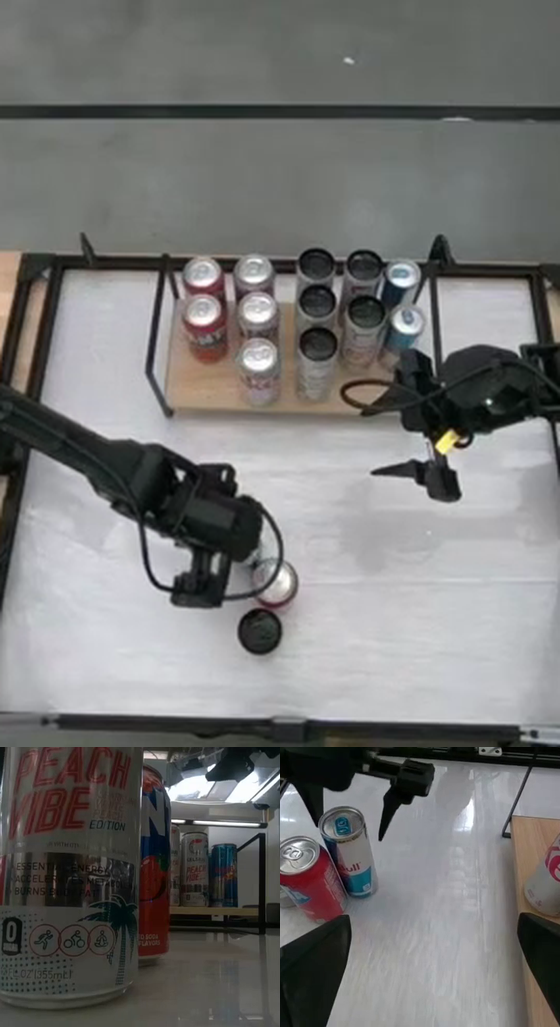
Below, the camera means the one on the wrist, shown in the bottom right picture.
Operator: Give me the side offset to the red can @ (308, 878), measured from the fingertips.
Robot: 11.8 cm to the left
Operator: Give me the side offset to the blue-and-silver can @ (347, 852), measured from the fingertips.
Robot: 8.3 cm to the left
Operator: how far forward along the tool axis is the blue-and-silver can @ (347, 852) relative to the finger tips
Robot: 18.9 cm
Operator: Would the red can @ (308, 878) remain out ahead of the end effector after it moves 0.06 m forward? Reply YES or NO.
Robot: YES
